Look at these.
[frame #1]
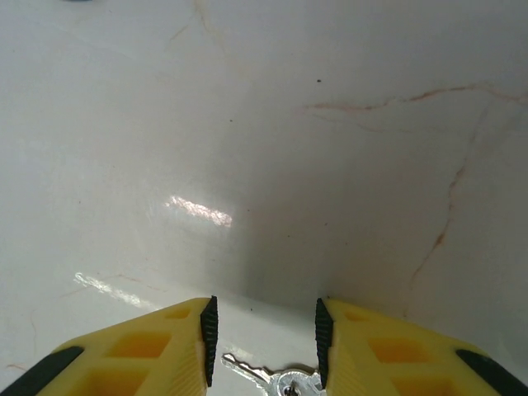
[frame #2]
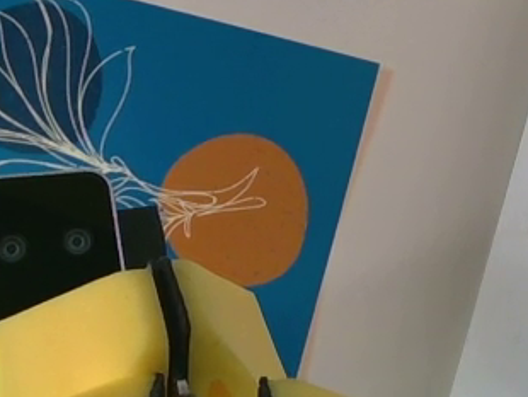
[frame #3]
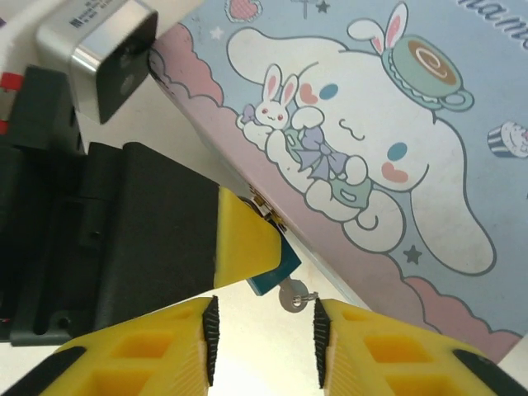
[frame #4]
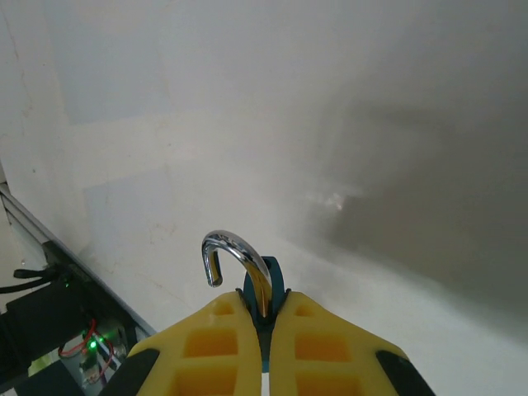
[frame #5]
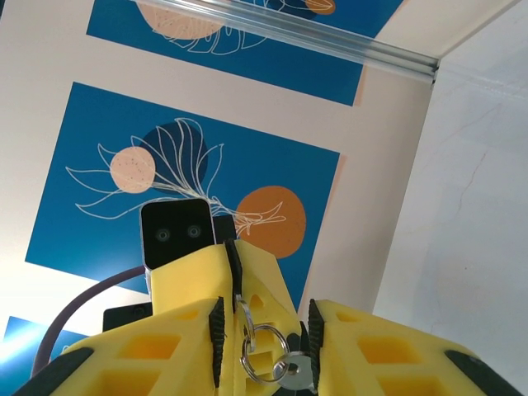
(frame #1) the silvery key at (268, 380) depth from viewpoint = 0.107 m
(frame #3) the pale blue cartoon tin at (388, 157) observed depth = 0.120 m
